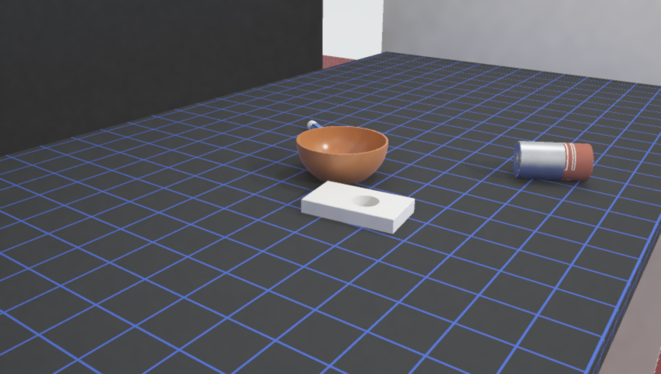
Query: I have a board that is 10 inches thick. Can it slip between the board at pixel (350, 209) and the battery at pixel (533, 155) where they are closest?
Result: no
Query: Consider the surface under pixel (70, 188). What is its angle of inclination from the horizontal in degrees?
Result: 0
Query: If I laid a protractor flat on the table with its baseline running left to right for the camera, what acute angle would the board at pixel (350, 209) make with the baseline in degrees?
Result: 28
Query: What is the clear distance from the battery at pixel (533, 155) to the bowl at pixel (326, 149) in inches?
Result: 5
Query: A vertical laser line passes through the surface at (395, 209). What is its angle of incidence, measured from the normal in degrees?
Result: 1
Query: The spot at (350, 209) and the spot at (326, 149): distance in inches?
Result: 5
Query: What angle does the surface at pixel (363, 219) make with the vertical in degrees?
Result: 0
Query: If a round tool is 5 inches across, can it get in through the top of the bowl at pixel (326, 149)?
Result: no
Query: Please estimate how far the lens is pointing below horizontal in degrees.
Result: 22
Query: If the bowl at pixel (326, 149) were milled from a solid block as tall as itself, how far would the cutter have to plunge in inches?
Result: 1
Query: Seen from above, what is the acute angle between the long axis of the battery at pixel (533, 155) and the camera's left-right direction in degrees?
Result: 6
